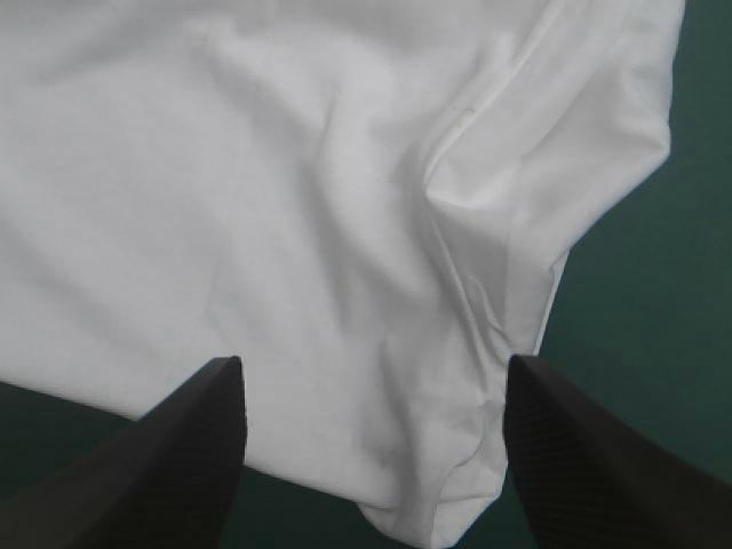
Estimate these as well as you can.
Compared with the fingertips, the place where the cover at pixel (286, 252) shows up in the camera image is higher.
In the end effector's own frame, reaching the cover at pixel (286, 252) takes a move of 3.8 cm left, 2.1 cm down and 14.1 cm forward.
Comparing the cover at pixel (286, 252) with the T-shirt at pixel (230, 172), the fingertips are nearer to the cover.
